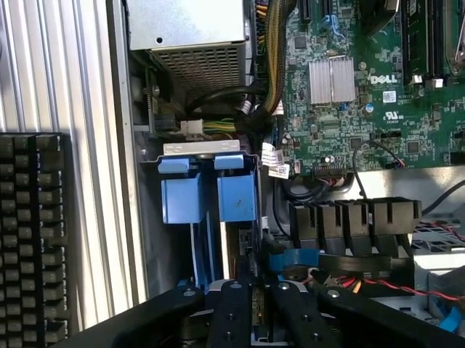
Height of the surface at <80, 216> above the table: 0.0 cm
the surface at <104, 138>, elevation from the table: 0.0 cm
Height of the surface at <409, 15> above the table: 2.0 cm
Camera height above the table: 32.2 cm
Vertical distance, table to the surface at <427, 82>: 2.9 cm
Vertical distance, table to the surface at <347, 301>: 22.7 cm
